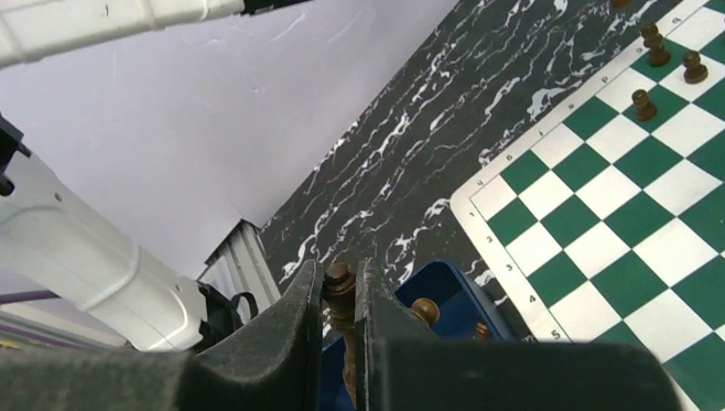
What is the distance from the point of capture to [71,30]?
25.6cm

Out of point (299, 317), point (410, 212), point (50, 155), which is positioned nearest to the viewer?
point (299, 317)

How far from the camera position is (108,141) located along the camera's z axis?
24.54 inches

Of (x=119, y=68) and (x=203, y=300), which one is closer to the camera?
(x=203, y=300)

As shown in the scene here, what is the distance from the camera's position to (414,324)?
91 millimetres

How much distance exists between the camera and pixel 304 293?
4.31 inches

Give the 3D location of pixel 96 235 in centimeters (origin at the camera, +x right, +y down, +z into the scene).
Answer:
(-19.5, 2.2, 35.0)

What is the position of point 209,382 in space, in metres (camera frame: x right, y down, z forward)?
(-0.013, 0.015, 0.040)

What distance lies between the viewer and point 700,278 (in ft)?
1.005

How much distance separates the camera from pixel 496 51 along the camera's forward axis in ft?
1.853

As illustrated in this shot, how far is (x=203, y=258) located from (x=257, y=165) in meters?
0.176

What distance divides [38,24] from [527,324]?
14.59 inches

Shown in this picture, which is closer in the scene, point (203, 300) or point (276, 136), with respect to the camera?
point (203, 300)

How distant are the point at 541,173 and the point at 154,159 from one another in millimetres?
503

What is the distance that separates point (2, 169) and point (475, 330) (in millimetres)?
357

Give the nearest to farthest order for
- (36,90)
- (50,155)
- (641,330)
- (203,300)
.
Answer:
1. (641,330)
2. (203,300)
3. (36,90)
4. (50,155)

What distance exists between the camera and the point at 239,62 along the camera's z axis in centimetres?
64.3

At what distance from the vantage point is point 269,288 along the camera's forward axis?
0.630 meters

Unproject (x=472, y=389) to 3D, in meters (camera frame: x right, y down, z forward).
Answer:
(0.007, 0.013, 0.032)

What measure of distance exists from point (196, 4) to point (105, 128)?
426 millimetres

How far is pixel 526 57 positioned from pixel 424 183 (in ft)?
0.582

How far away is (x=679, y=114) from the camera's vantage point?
0.374 meters

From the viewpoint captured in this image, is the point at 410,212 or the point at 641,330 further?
the point at 410,212
